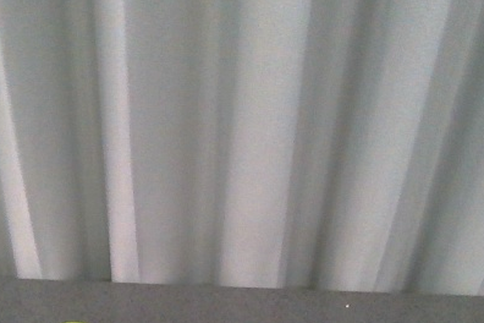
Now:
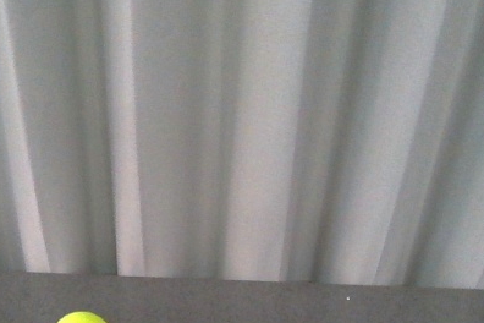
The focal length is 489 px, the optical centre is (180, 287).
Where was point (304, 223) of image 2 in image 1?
[303, 228]
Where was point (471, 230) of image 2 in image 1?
[472, 236]
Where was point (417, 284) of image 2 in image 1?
[418, 291]
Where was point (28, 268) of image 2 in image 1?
[19, 274]
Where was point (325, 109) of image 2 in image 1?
[325, 112]
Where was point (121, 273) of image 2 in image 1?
[115, 279]
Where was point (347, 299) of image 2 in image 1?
[346, 306]
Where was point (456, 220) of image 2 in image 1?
[457, 226]
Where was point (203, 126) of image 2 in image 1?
[199, 129]
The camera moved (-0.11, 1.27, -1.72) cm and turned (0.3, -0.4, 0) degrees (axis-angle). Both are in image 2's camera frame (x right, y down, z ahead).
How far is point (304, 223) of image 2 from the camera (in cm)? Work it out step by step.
In image 1: (303, 228)
Lens distortion: small
Without the rotation = (303, 228) rotated by (-0.3, 0.4, 0) degrees = (307, 230)
Parallax in y = 230 − 223 = 7 px, too small to triangulate
Depth by eye ≈ 69.1 cm
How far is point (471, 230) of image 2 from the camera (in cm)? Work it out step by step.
In image 1: (472, 236)
Lens distortion: small
Without the rotation = (472, 236) rotated by (-0.3, 0.4, 0) degrees = (476, 238)
Parallax in y = 238 − 230 = 8 px, too small to triangulate
Depth by eye ≈ 67.9 cm
